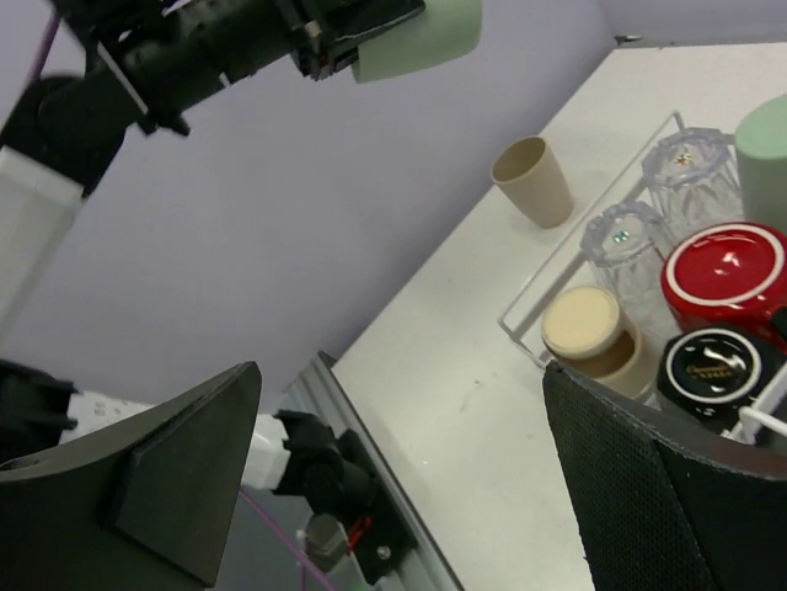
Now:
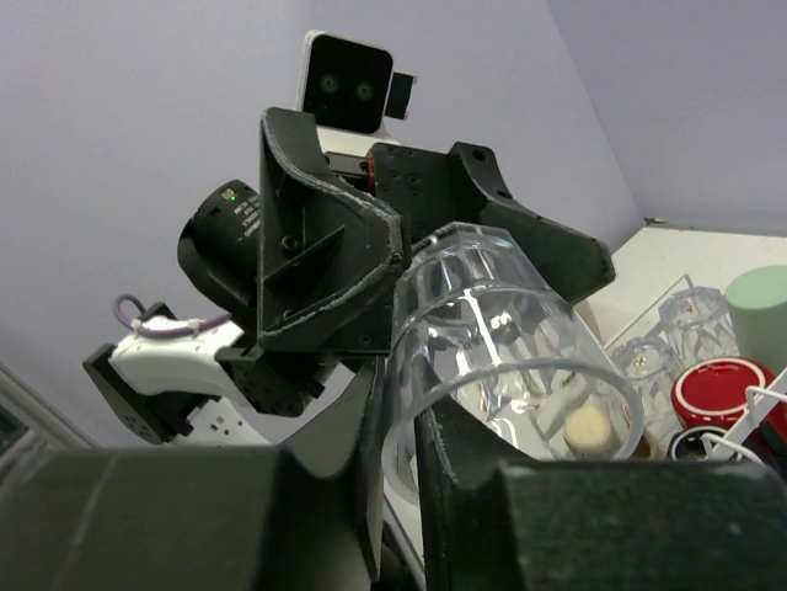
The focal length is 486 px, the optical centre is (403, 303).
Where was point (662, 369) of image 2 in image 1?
[648, 245]
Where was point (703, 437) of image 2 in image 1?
[712, 348]
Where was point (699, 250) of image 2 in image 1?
[682, 73]
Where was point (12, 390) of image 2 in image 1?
out of view
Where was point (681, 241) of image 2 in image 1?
[661, 64]
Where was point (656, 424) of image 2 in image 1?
[640, 308]
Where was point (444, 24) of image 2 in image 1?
out of view
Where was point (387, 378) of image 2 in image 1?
moved
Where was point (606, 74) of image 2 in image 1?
out of view
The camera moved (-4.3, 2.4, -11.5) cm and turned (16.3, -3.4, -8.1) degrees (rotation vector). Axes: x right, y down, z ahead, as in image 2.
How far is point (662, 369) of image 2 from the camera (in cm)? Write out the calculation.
In image 1: (648, 245)
Lens distortion: small
Without the rotation = (648, 245) rotated by (-16.3, 3.4, 8.1) degrees = (686, 424)
Disparity in y = 424 - 369 = 55 px
Pixels from centre = 424 - 303 = 121 px
Depth = (focal length * move down - pixels from centre * move ahead) / disparity = (486 * 2.4 - 121 * (-11.5)) / 55 = (1166.4 - (-1391.5)) / 55 = 2557.9 / 55 = 46.5 cm
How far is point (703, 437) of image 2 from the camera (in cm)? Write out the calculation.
In image 1: (712, 348)
Lens distortion: small
Without the rotation = (712, 348) rotated by (-16.3, 3.4, 8.1) degrees = (763, 553)
Disparity in y = 553 - 437 = 116 px
Pixels from centre = 553 - 303 = 250 px
Depth = (focal length * move down - pixels from centre * move ahead) / disparity = (486 * 2.4 - 250 * (-11.5)) / 116 = (1166.4 - (-2875)) / 116 = 4041.4 / 116 = 34.8 cm
